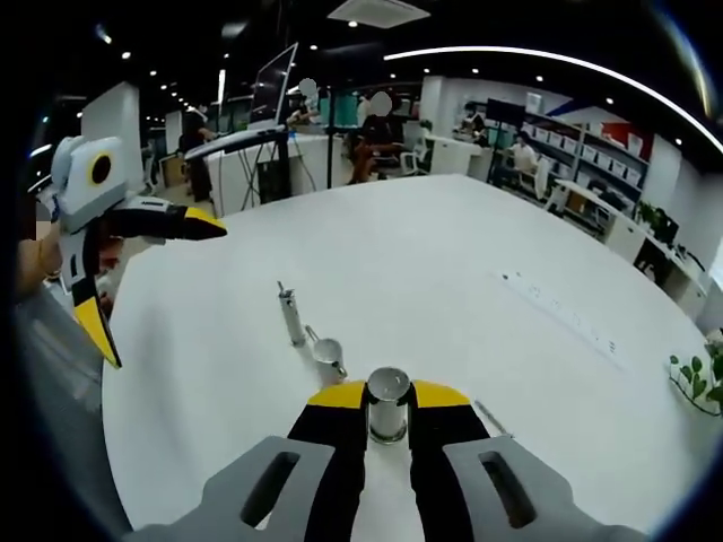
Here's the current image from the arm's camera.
Measure the surface at column 533, row 162 to the thin metal rod near column 493, row 418, straight line. Give it in centimetres. Roughly is fine.
=> 438 cm
Measure the surface at column 550, row 194 to the surface at column 346, row 101, straight line. Give it in centimetres. Roughly is fine.
=> 429 cm
Measure the surface at column 223, row 192 to the surface at column 395, row 188, straight line. Give it in centimetres. Roughly is fine.
=> 165 cm
Measure the surface at column 368, row 392 to the surface at column 476, row 290, straight line. Give it in centimetres. Roughly is fine.
=> 25 cm
I'm checking: the thin metal rod near column 493, row 418 further than 9.4 cm from the camera? True or false?
=> true
